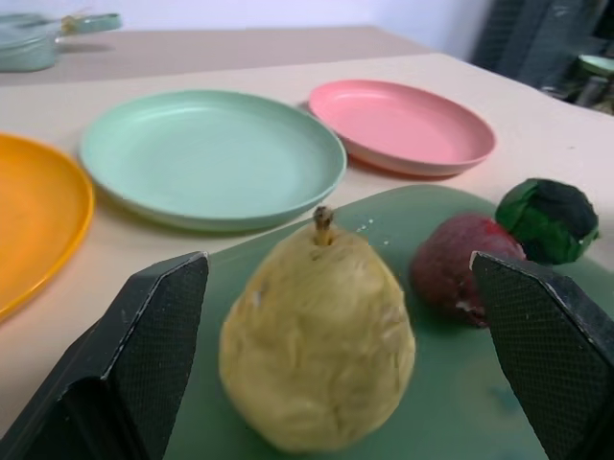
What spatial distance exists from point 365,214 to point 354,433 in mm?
179

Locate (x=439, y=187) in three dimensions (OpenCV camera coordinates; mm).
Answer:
(113, -37, 323)

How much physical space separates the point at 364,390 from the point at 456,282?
0.089 meters

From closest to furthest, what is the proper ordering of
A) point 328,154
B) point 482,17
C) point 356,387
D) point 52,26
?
point 356,387 < point 328,154 < point 52,26 < point 482,17

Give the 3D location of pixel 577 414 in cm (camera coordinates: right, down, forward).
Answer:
(4.6, 3.2, 6.4)

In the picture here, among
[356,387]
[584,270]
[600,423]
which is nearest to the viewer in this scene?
[600,423]

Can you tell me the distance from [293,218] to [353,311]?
0.508 ft

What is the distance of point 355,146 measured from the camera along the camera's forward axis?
12.63 inches

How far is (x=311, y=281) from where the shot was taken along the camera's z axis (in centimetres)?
10.8

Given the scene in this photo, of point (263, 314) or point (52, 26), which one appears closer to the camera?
point (263, 314)

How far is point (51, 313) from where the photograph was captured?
0.180m

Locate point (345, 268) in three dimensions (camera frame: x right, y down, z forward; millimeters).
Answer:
(11, 11, 109)

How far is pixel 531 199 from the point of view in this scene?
234mm

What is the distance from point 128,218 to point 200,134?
11.8 cm

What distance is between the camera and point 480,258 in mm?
97

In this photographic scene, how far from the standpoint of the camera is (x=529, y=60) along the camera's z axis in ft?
3.316

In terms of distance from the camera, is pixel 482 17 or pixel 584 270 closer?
pixel 584 270

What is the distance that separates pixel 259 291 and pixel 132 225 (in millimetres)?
150

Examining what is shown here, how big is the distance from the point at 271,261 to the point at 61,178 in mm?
194

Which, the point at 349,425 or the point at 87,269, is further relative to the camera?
the point at 87,269

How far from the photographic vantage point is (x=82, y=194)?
23.0 cm

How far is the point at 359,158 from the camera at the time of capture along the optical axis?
0.336 meters

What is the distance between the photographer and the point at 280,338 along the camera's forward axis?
11.0 centimetres
